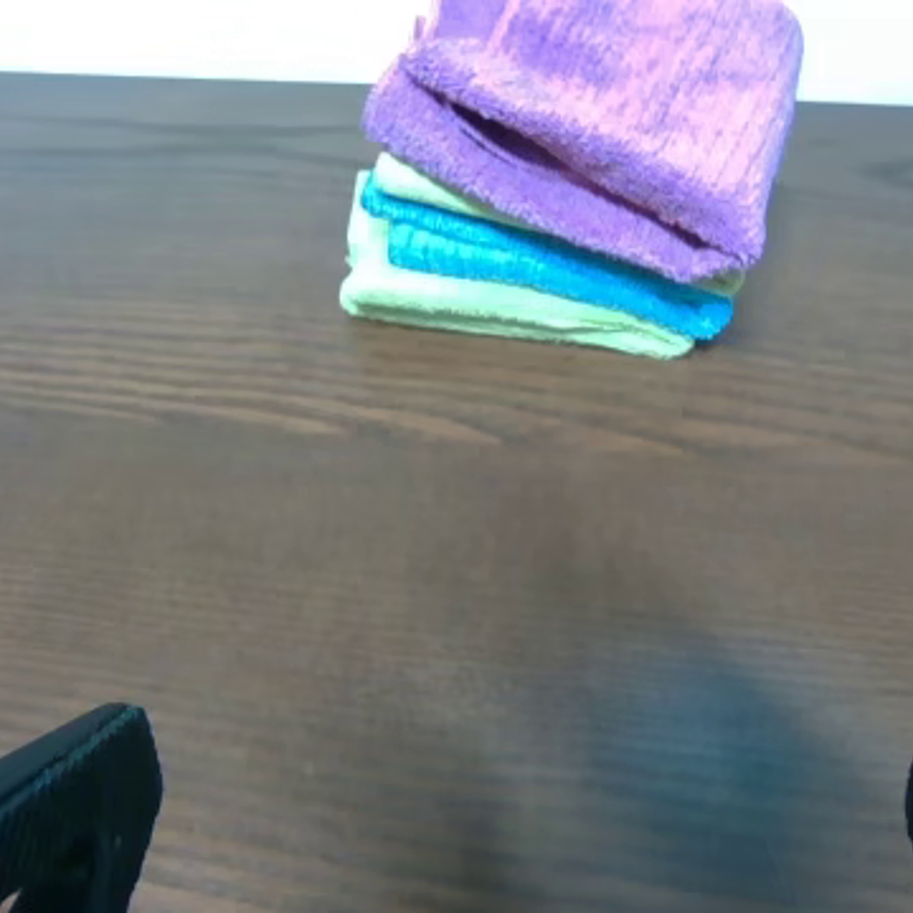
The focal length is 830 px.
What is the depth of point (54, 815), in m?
0.08
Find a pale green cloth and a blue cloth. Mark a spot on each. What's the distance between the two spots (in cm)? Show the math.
Pale green cloth: at (386, 292), depth ≈ 34.8 cm
Blue cloth: at (455, 244), depth ≈ 33.6 cm
Offset in the image plane ≈ 3.5 cm
Depth offset = 34.8 - 33.6 = 1.2 cm
Total distance = √(offset in the image plane² + depth offset²) = √(3.5² + 1.2²) = 3.7 cm
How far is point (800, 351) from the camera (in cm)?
36.4
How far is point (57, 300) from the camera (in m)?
0.39
